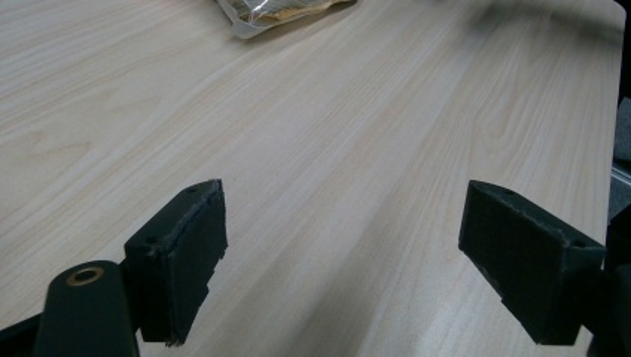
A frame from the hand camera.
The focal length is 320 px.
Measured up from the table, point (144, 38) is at 0.0 centimetres.
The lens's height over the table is 13.5 centimetres.
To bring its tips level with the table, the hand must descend 3.8 centimetres.
